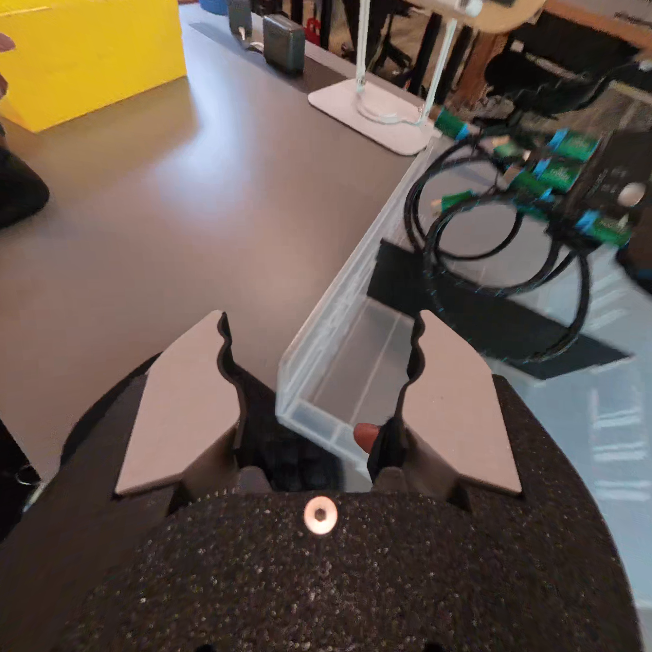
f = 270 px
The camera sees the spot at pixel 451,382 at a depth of 3.3 inches.
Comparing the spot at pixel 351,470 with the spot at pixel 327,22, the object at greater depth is the spot at pixel 327,22.
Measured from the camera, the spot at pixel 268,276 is 11.3 inches away.
